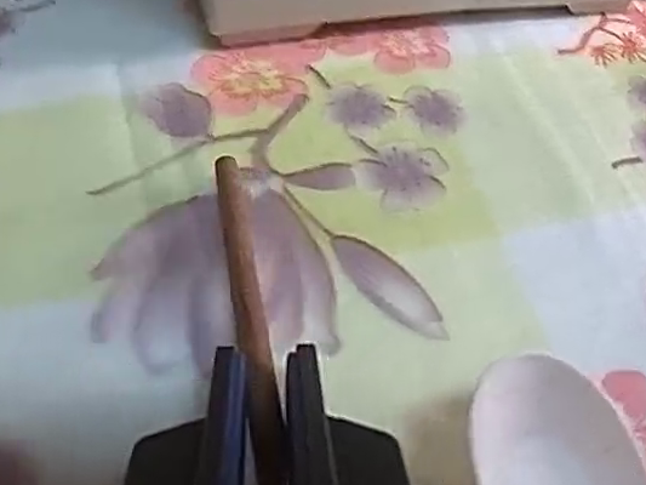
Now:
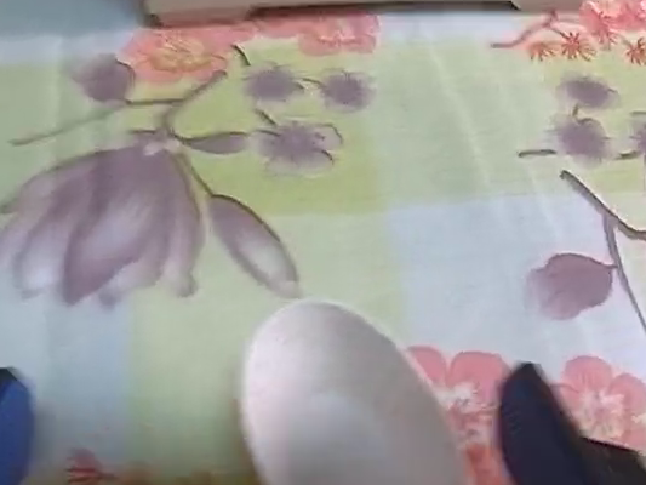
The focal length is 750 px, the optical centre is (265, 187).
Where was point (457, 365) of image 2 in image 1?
[607, 387]
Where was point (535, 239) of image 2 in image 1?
[645, 252]
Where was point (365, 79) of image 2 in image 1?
[451, 96]
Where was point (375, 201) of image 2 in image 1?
[494, 228]
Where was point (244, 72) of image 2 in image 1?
[327, 95]
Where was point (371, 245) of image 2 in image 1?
[503, 275]
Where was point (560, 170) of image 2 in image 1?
out of view
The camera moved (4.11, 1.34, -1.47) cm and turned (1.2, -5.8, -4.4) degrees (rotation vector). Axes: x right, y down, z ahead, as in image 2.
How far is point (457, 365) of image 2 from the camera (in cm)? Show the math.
Same point in image 1: (607, 387)
Lens distortion: too large to triangulate
Depth by eye ≈ 14.3 cm
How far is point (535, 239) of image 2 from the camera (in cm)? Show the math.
Same point in image 1: (645, 252)
Lens distortion: too large to triangulate
Depth by eye ≈ 16.3 cm
